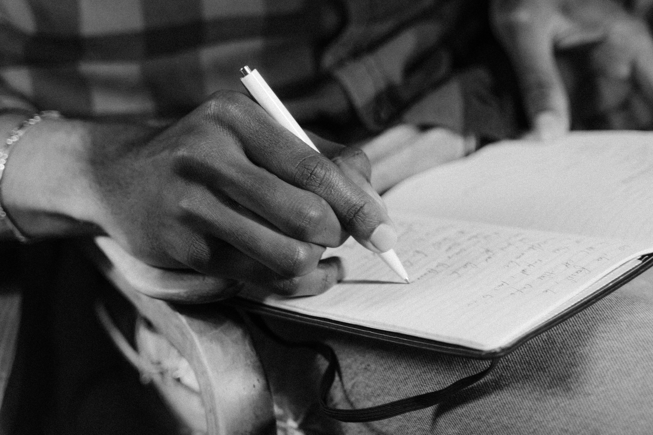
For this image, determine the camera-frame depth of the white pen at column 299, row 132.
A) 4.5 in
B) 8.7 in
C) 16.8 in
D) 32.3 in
C)
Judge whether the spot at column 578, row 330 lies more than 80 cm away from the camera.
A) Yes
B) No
B)
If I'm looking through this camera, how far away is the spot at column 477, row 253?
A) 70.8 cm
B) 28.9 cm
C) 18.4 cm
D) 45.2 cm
D)
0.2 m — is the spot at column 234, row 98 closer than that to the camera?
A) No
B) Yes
A)
